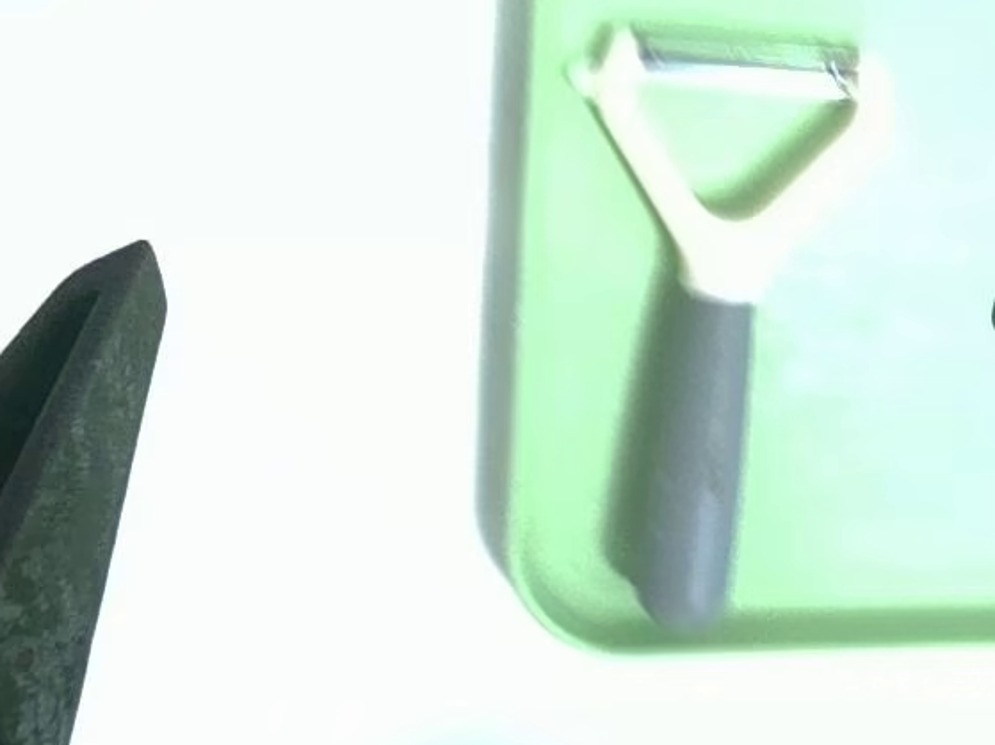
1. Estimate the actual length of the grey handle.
approx. 82 mm
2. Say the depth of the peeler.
approx. 263 mm
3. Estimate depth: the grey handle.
approx. 269 mm
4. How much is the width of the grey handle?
approx. 23 mm
